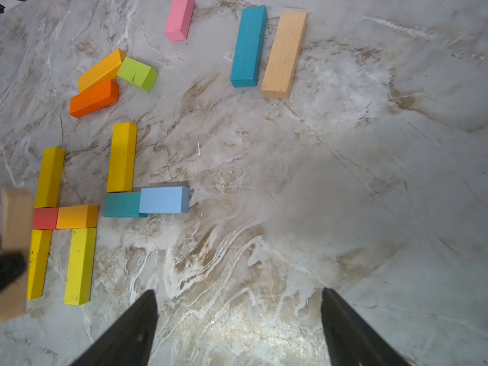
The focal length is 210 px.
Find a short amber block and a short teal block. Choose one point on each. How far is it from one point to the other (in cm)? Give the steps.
Short amber block: pixel (76, 216), depth ≈ 28.3 cm
Short teal block: pixel (122, 204), depth ≈ 25.9 cm
Offset across the image ≈ 7.8 cm
Depth offset = 28.3 − 25.9 = 2.4 cm
Straight-line distance = √(offset across the image² + depth offset²) = √(7.8² + 2.4²) = 8.2 cm
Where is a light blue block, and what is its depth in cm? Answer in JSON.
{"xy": [164, 199], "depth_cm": 24.0}
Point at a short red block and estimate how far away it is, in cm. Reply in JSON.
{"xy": [45, 218], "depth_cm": 30.5}
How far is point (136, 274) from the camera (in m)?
0.25
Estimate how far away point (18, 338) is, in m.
0.30
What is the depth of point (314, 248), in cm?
19.3
